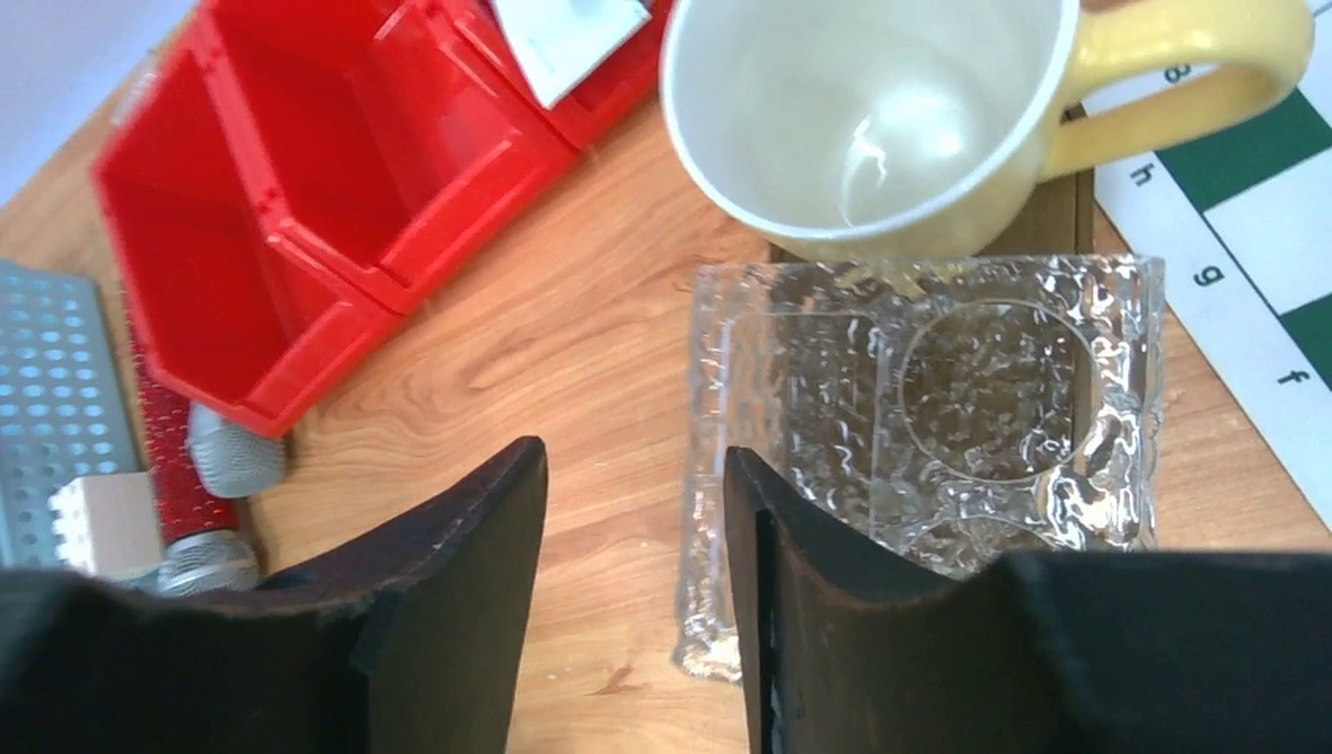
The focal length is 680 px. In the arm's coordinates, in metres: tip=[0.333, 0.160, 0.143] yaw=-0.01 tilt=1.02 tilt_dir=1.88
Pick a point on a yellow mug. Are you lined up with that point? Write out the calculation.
Yellow mug: pixel (872, 137)
Going straight down, the gripper lands at: (679, 449)
Gap right in the image ≈ 0.036 m
Gap up in the image ≈ 0.100 m
Image right, in the arm's axes = (cos(yaw), sin(yaw)) = (cos(-0.01), sin(-0.01)) = (1.000, -0.010)
Image up, in the arm's axes = (-sin(yaw), cos(yaw)) = (0.010, 1.000)
Move = gap right * image right + gap up * image up = 0.036 * (1.000, -0.010) + 0.100 * (0.010, 1.000) = (0.037, 0.100) m
Goal = tip + move = (0.333, 0.160) + (0.037, 0.100) = (0.370, 0.260) m
Distance to move = sqrt(0.037^2 + 0.100^2) = 0.107 m
Lined up (within 0.02 m)? 0.107 >= 0.02, so no
